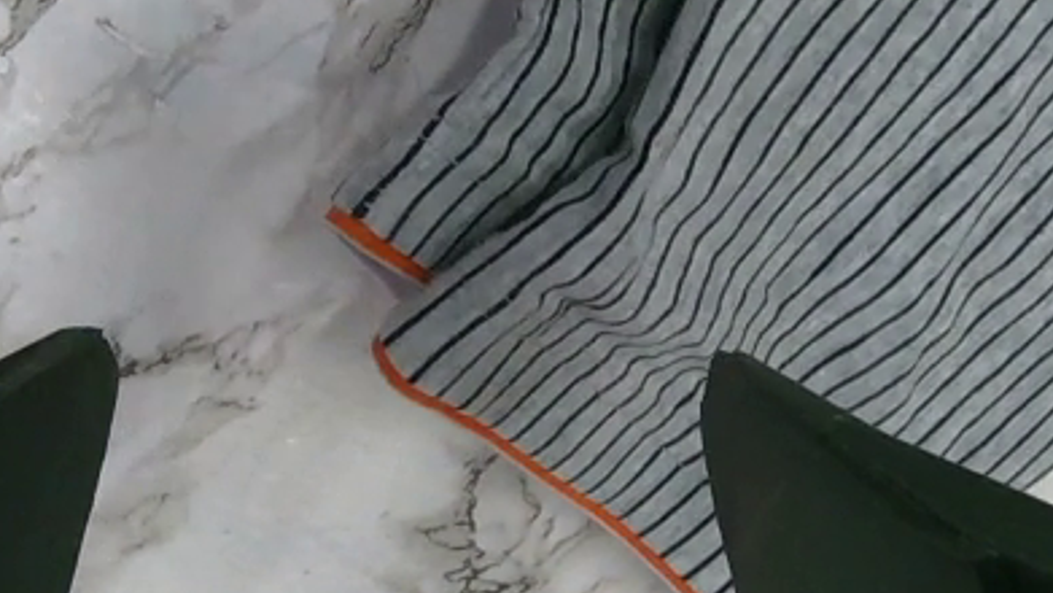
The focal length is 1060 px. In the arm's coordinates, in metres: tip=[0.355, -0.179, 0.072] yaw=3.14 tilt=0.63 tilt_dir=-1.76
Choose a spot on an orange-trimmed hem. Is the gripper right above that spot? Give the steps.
Orange-trimmed hem: at (550, 478)
Where the gripper would land: (359, 273)
Offset right in the picture ≈ 0.038 m
Offset up in the picture ≈ -0.045 m
Picture right, in the arm's axes = (cos(yaw), sin(yaw)) = (cos(3.14), sin(3.14)) = (-1.000, 0.002)
Picture up, in the arm's axes = (-sin(yaw), cos(yaw)) = (-0.002, -1.000)
Move = offset right × picture right + offset up × picture up = 0.038 × (-1.000, 0.002) + (-0.045) × (-0.002, -1.000) = (-0.038, 0.045) m
Goal = tip + move = (0.355, -0.179) + (-0.038, 0.045) = (0.317, -0.134) m
Distance to move = √((-0.038)² + 0.045²) = 0.059 m
Lined up (within 0.02 m)? 0.059 ≥ 0.02, so no
